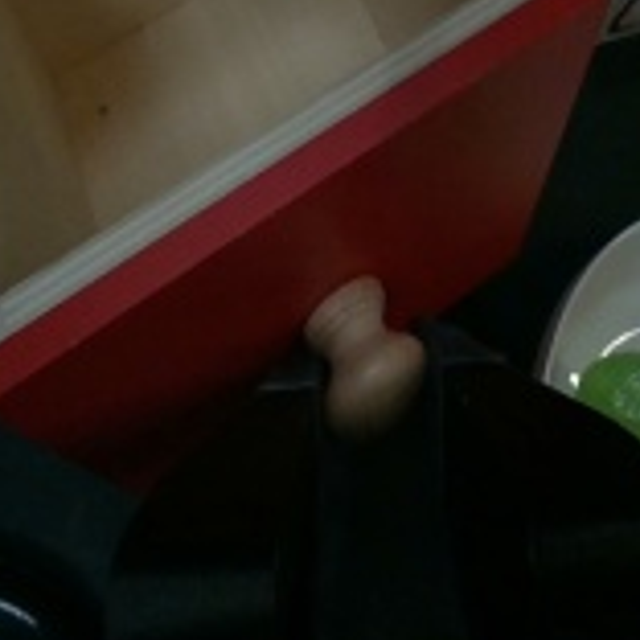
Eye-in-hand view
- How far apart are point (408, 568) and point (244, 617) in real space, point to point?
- The real-world distance between point (408, 568) and point (244, 617) is approximately 14.0 centimetres.
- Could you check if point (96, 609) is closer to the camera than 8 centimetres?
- No
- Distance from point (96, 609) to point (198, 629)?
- distance from point (198, 629) to point (96, 609) is roughly 14.3 centimetres
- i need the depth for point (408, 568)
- From where the picture was taken, point (408, 568) is about 20.4 centimetres away.
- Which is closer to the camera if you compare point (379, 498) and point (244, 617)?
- Comparing point (379, 498) with point (244, 617), the nearer to the camera is point (244, 617).
